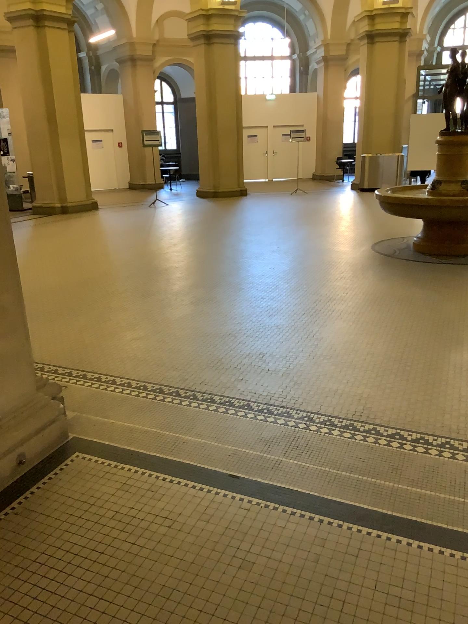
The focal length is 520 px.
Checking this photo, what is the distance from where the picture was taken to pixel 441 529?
2.08 m

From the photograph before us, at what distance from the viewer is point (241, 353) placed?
3.91 m

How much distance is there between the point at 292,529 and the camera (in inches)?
84.0

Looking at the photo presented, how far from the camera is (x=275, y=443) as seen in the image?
2.75 meters

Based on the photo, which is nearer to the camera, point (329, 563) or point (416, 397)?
point (329, 563)

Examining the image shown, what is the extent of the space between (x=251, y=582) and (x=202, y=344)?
236 centimetres

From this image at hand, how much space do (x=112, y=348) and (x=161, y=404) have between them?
3.43ft

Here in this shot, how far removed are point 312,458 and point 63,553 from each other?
123 cm

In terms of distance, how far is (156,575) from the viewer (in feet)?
6.32

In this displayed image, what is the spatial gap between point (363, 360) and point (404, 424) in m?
0.88

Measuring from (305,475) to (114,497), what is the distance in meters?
0.89

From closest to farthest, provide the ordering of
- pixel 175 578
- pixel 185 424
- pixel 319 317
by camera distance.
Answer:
1. pixel 175 578
2. pixel 185 424
3. pixel 319 317

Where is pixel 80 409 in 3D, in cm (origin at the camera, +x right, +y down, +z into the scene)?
(-93, 64, 316)

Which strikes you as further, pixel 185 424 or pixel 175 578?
pixel 185 424

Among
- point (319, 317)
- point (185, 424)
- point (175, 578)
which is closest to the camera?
point (175, 578)

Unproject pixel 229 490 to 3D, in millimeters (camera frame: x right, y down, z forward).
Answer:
(-18, 851, 2385)

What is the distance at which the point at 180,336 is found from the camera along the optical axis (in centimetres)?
427

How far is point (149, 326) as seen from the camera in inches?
177

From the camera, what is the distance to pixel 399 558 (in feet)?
6.45

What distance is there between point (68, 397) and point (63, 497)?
1.05 metres

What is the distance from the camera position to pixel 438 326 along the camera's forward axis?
4.27 metres

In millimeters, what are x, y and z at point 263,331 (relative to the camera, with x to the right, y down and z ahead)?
(252, 219, 4312)
